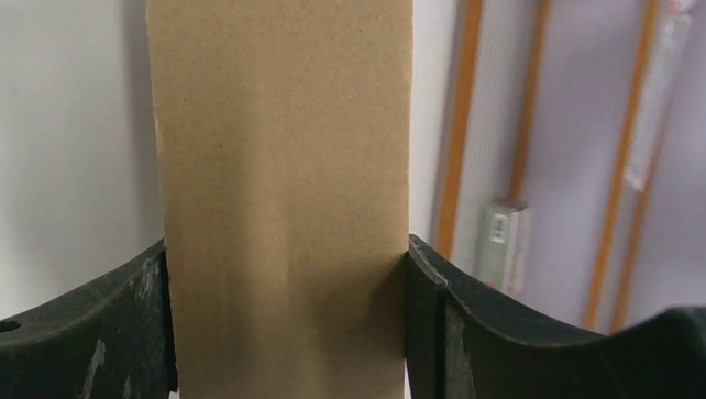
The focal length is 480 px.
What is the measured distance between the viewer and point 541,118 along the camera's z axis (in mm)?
598

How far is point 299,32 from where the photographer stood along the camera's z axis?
9.9 centimetres

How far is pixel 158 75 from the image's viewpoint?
96 millimetres

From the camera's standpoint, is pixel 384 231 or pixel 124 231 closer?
pixel 384 231

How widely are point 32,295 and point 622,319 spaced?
0.584 meters

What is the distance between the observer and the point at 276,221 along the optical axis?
0.349ft

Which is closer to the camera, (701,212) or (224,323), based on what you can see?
(224,323)

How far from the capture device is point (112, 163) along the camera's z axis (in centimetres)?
23.7

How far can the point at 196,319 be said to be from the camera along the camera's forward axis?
107mm

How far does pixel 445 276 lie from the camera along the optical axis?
0.341ft

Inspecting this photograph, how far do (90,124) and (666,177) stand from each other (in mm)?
555

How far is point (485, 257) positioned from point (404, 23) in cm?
50.7

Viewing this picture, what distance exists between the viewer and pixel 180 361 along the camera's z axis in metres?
0.109

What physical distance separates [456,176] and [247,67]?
411 mm

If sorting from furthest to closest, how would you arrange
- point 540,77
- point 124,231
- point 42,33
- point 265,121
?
point 540,77
point 124,231
point 42,33
point 265,121

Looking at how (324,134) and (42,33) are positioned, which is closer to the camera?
(324,134)

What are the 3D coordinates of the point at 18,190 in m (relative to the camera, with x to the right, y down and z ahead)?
(-0.153, -0.004, 0.205)

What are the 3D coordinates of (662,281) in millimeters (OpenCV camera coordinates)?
(336, 89, 545)

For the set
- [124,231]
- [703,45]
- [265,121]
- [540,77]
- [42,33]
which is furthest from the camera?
[540,77]

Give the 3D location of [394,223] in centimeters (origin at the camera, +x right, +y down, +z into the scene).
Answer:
(0.9, 0.6, 11.4)

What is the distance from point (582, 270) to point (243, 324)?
56.0 cm

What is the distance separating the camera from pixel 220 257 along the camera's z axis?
10.6 centimetres

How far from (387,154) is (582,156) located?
0.532 metres
